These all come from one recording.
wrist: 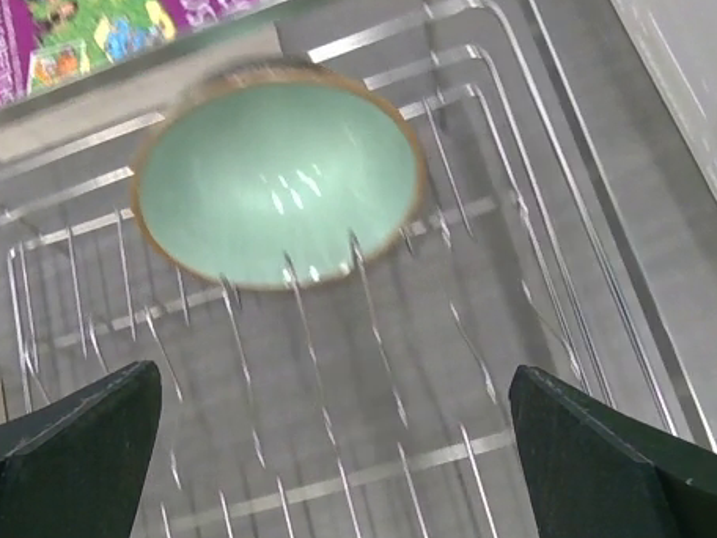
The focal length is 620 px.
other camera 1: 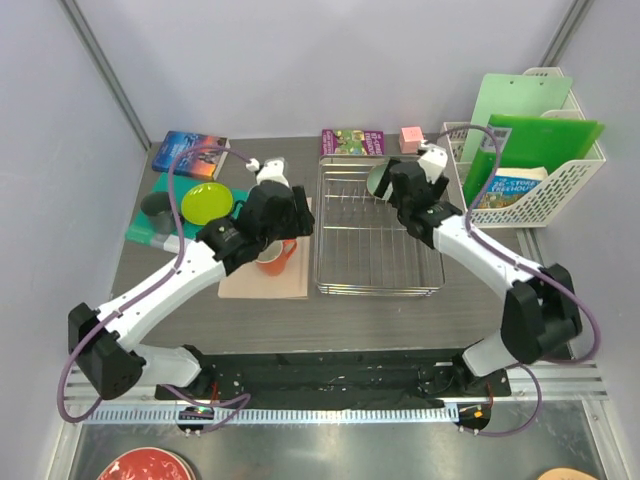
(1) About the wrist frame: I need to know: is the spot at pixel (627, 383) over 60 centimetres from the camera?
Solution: No.
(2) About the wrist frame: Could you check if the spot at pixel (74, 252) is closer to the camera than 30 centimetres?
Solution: No.
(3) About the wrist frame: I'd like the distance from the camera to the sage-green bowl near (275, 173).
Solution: Approximately 27.3 centimetres.
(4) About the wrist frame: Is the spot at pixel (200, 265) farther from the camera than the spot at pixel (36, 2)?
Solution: No.
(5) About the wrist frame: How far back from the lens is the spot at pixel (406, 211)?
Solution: Approximately 27.1 centimetres.
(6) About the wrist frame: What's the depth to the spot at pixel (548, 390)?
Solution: Approximately 12.4 centimetres.
